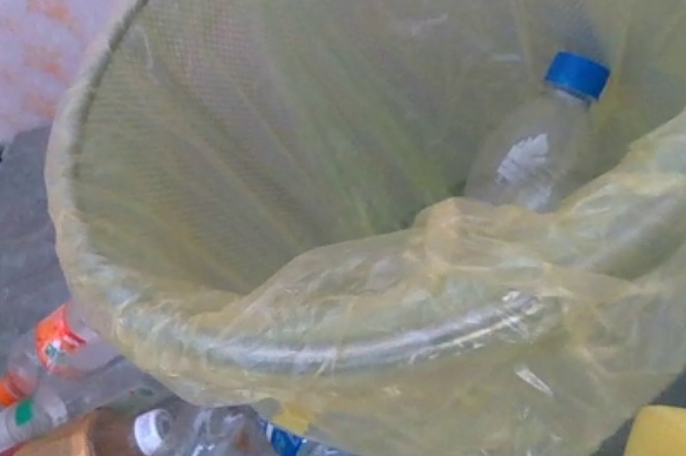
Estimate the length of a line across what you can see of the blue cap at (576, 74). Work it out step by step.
True size ≈ 2.9 cm
Opposite edges: (551, 64), (605, 85)
Apparent size = √((605 - 551)² + (85 - 64)²) = 58 px
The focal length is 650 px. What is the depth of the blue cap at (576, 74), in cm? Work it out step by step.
Depth = focal length × true size / apparent size = 650 × 2.9 / 58 = 32.5 cm
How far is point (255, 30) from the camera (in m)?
0.347
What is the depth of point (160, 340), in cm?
18.5
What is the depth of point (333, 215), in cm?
42.7
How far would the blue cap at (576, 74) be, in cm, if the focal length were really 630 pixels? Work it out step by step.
Depth = focal length × true size / apparent size = 630 × 2.9 / 58 = 31.5 cm
